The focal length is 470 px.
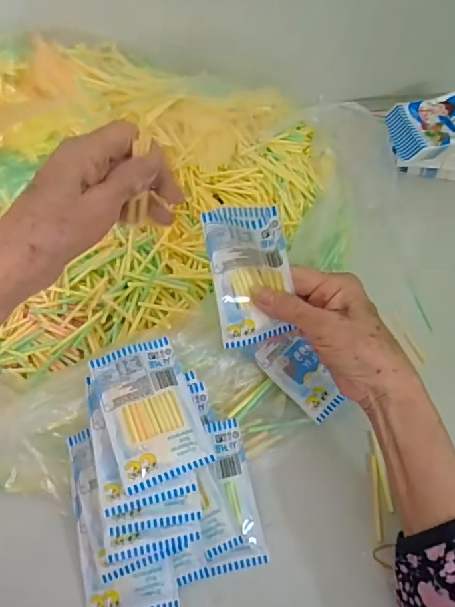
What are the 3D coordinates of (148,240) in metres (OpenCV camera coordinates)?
(-0.081, -0.064, 0.477)

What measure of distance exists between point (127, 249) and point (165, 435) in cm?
20.0

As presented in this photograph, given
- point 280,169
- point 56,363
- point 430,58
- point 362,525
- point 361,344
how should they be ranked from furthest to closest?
point 430,58 → point 280,169 → point 56,363 → point 362,525 → point 361,344

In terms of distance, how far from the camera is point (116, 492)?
325mm

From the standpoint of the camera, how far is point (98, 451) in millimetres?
340

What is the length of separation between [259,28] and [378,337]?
20.19 inches

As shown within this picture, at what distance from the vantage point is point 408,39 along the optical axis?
0.61m

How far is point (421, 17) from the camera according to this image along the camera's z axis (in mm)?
596

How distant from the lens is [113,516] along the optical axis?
32.3 centimetres

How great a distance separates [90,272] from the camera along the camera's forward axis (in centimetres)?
47.0

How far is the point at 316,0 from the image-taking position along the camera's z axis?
2.011ft

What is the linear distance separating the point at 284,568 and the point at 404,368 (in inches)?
6.68

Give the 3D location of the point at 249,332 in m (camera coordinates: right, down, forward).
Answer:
(0.017, 0.022, 0.351)

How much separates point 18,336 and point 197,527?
0.24 metres

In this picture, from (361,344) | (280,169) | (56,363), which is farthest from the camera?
(280,169)

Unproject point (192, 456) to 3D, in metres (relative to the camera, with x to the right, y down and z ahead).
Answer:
(-0.025, 0.110, 0.337)

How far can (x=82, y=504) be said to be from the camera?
0.35 meters

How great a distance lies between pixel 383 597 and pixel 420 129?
0.43 m

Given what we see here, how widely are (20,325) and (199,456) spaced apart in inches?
8.74

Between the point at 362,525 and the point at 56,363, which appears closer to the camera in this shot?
the point at 362,525

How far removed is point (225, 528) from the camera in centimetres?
33.6

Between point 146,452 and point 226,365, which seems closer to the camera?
point 146,452

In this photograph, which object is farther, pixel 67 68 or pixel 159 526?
pixel 67 68
